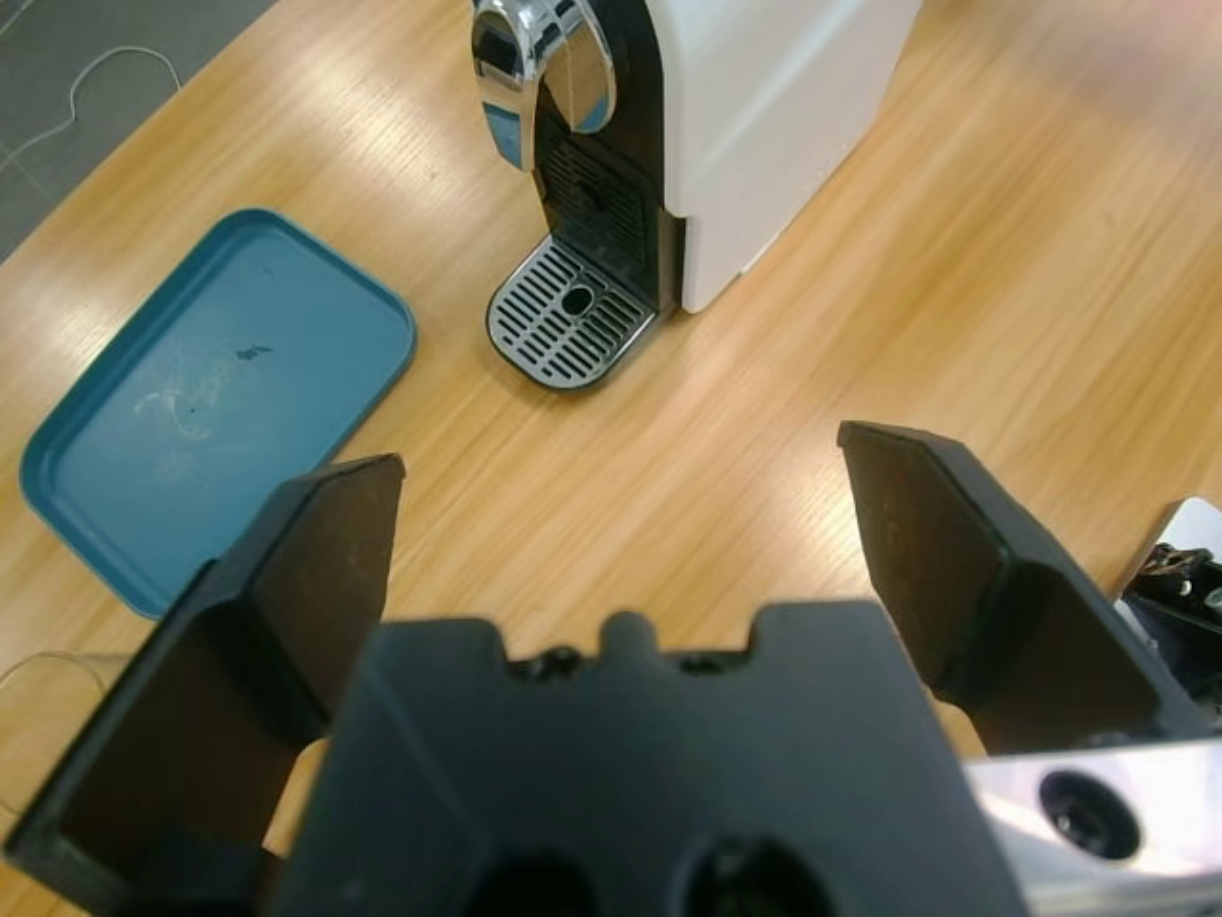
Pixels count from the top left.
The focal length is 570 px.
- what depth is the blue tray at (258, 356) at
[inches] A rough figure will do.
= 14
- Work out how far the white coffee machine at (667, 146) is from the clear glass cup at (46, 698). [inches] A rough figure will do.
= 15
